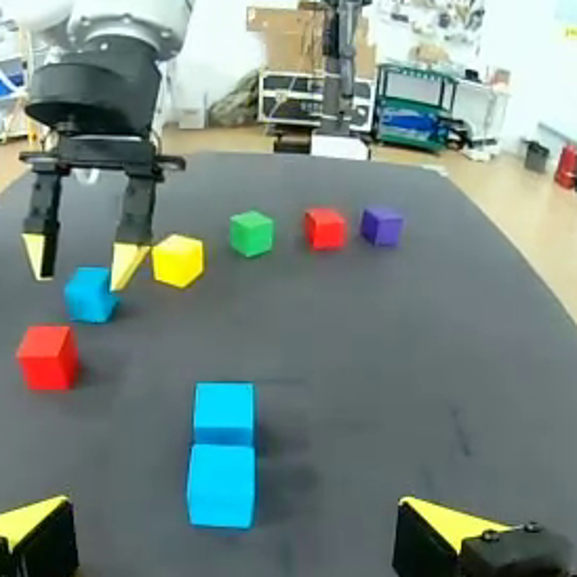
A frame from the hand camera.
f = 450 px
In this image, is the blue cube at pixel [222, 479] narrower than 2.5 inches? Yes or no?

yes

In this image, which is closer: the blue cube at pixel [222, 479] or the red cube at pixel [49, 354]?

the blue cube

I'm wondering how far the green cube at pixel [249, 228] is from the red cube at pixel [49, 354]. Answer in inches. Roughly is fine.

8 inches

